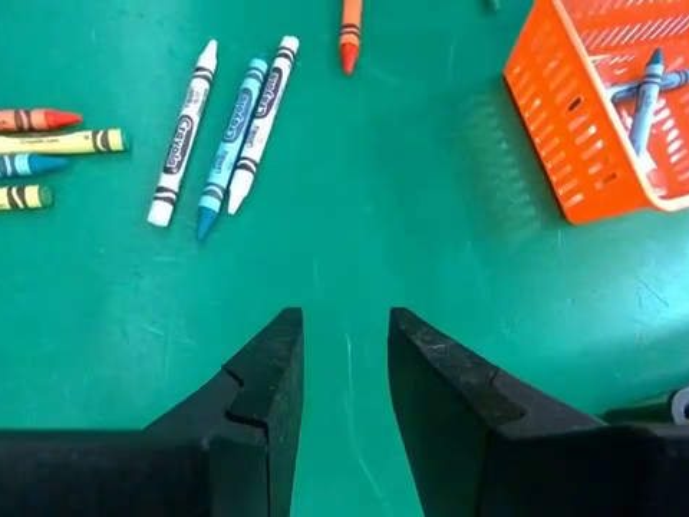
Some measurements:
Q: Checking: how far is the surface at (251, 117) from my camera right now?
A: I'd say 20.7 centimetres.
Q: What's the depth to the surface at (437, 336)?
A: It's 9.1 centimetres away.
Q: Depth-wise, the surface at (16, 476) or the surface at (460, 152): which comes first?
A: Closer: the surface at (16, 476)
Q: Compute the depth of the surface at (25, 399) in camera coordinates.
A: About 16.0 centimetres.
